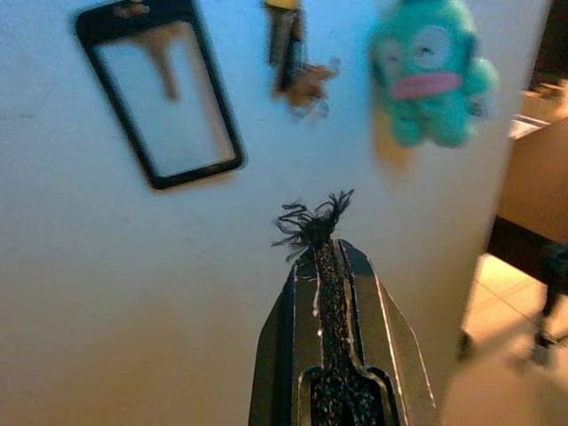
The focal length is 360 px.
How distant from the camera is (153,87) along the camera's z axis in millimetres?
203

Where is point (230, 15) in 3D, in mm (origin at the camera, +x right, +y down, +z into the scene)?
(-30, -110, 201)

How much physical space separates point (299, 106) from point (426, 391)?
20.1 cm

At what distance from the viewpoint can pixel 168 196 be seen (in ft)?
0.762

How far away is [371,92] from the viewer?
251 millimetres

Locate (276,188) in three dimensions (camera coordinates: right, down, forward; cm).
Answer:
(-0.6, -1.6, 25.5)

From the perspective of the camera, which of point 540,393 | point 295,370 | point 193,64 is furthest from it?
point 540,393

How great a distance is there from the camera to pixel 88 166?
20.8 cm

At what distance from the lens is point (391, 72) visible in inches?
9.17

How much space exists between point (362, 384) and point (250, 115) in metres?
0.192

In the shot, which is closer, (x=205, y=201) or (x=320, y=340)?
(x=320, y=340)

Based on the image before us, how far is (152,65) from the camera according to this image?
0.649 feet

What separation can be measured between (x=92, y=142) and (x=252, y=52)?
0.348 ft

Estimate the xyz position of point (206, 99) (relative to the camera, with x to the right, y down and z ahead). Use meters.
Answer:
(-0.046, -0.067, 0.213)

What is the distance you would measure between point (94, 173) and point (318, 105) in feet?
0.479

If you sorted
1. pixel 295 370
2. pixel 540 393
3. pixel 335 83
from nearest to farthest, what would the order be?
pixel 295 370 → pixel 335 83 → pixel 540 393

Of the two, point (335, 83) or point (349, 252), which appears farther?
point (335, 83)

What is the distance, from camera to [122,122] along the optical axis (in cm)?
20.6

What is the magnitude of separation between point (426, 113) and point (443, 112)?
0.011 m

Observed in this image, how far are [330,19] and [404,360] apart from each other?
0.213m

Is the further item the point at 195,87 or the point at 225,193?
the point at 225,193

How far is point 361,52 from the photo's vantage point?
23.7 cm

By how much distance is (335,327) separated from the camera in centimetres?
7.4
